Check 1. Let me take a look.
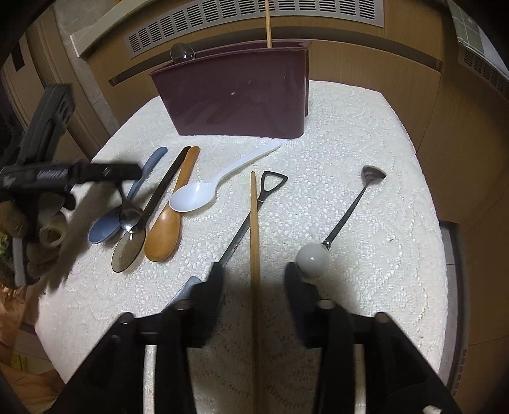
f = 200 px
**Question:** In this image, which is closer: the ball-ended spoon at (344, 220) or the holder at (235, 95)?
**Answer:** The ball-ended spoon

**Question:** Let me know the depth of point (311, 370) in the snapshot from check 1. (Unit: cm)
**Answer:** 8.8 cm

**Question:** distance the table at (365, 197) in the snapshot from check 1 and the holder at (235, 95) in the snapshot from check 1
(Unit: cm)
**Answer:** 16.2 cm

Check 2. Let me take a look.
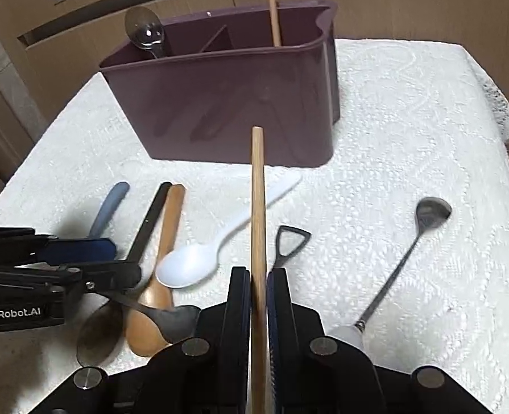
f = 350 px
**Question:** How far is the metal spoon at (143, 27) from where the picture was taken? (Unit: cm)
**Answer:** 27.7 cm

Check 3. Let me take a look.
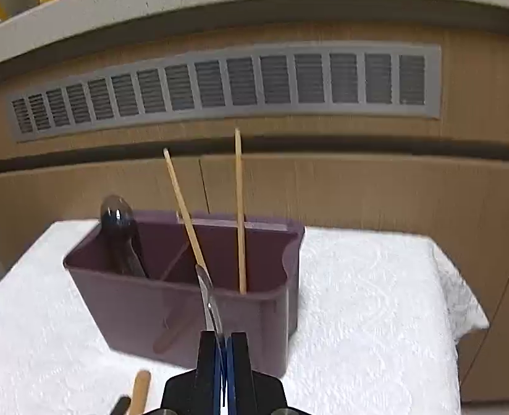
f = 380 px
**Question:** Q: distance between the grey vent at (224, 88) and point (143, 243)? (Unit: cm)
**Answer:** 20.0 cm

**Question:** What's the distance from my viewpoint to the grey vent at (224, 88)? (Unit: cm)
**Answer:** 42.1 cm

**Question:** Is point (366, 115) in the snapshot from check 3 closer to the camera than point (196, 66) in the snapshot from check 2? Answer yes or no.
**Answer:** No

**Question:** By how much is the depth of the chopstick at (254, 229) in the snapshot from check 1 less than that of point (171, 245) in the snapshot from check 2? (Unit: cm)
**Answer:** 10.4 cm

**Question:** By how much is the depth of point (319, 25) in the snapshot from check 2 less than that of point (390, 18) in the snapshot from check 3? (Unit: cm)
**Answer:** 13.9 cm

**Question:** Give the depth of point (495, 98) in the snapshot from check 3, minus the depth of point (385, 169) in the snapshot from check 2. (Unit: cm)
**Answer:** 10.3 cm

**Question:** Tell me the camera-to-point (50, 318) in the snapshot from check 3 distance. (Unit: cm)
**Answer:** 37.5 cm

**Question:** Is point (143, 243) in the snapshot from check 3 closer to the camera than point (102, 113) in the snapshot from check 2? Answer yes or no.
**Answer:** Yes

